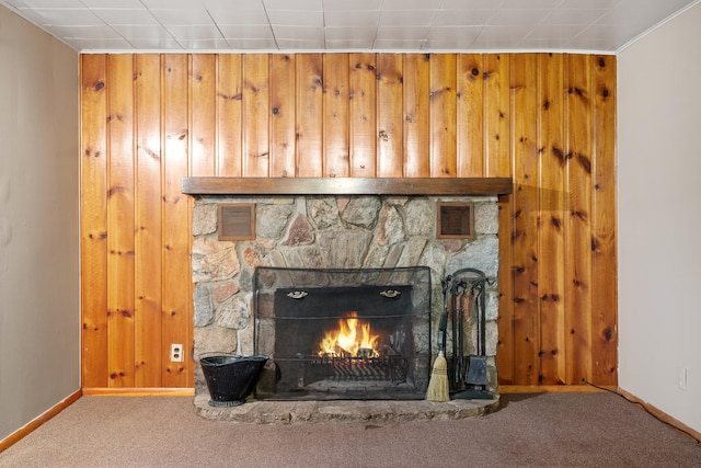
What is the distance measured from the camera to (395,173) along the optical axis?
12.5ft

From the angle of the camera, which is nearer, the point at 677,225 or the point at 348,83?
the point at 677,225

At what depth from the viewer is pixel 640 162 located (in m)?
3.56

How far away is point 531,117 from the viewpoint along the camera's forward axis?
3816mm

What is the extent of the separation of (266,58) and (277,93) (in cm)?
23

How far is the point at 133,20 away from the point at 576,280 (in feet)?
9.87

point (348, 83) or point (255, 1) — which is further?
point (348, 83)

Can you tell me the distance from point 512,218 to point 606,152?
727mm

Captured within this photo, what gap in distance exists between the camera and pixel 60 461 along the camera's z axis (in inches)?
107

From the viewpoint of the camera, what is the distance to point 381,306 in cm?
352

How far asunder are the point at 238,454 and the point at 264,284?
1009mm

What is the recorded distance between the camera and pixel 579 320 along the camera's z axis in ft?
12.6

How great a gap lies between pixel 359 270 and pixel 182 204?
3.95 feet

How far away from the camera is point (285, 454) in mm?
2795

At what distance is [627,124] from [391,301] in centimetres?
180

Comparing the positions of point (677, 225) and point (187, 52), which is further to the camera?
point (187, 52)

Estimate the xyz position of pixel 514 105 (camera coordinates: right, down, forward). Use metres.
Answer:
(1.03, -0.80, 3.81)

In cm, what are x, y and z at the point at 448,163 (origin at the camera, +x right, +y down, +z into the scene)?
(61, -44, 380)

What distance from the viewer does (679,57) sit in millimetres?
3154

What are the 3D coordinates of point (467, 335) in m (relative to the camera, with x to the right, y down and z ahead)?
(0.68, 0.59, 3.53)

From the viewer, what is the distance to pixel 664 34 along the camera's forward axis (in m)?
3.29
